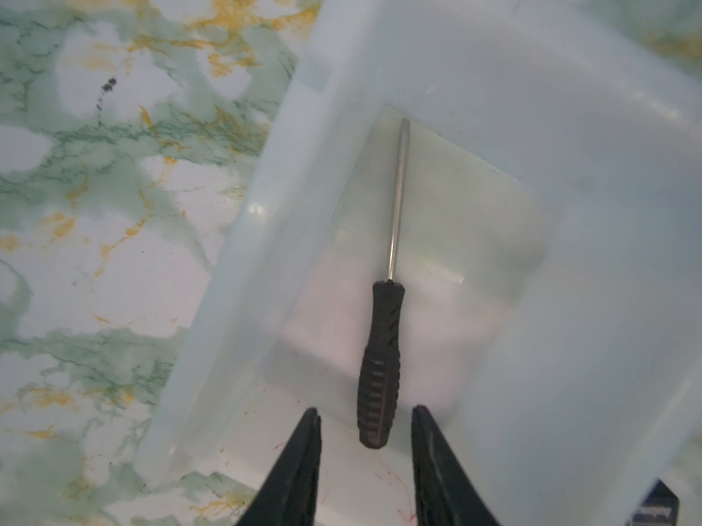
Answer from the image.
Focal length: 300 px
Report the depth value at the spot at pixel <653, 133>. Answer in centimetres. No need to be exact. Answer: It's 7 centimetres away.
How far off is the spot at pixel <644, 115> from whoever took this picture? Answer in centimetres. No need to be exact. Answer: Depth: 6 centimetres.
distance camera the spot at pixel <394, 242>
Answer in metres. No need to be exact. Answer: 0.14 metres or so.
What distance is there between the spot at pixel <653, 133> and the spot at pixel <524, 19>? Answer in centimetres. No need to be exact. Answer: The distance is about 4 centimetres.
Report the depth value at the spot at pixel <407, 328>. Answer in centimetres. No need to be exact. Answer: Somewhere near 15 centimetres.
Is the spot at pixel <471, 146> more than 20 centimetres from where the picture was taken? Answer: nope
